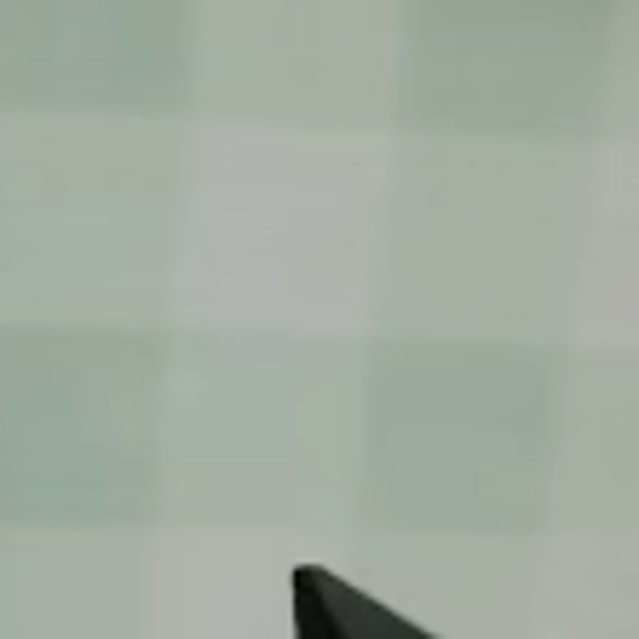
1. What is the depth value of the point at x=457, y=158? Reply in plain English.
Approximately 28.2 centimeters.
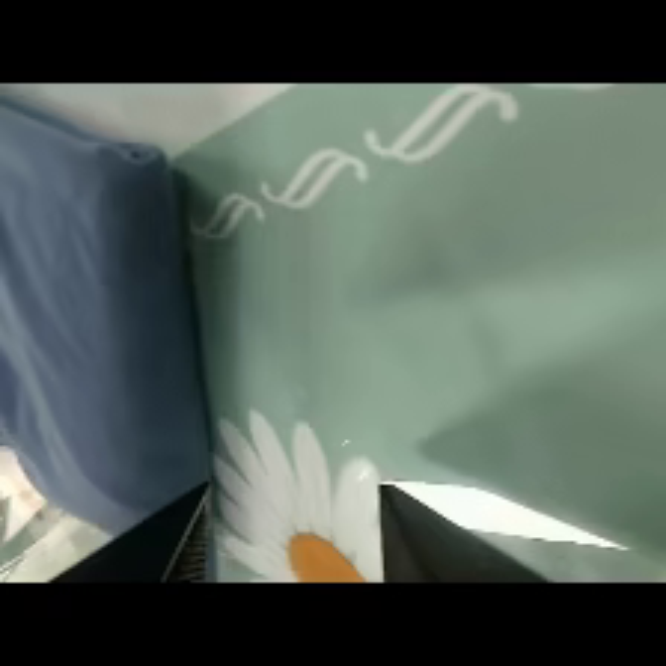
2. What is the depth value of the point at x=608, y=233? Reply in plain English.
Approximately 11.2 centimeters.
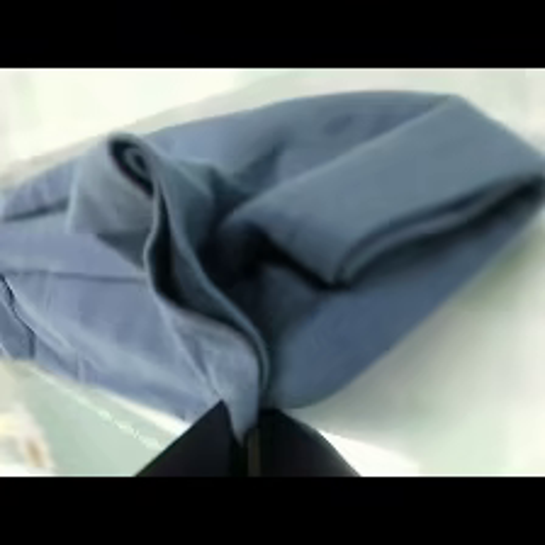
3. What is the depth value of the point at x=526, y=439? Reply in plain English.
Approximately 18.5 centimeters.
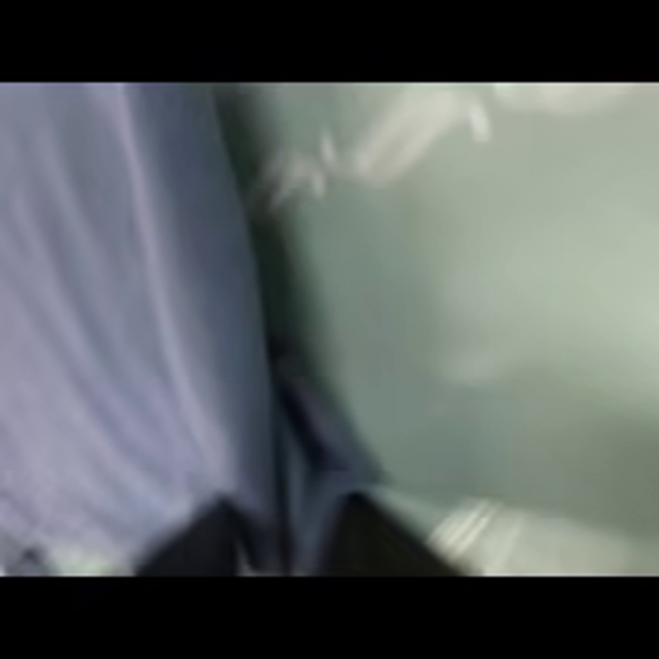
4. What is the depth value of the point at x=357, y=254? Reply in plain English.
Approximately 14.3 centimeters.
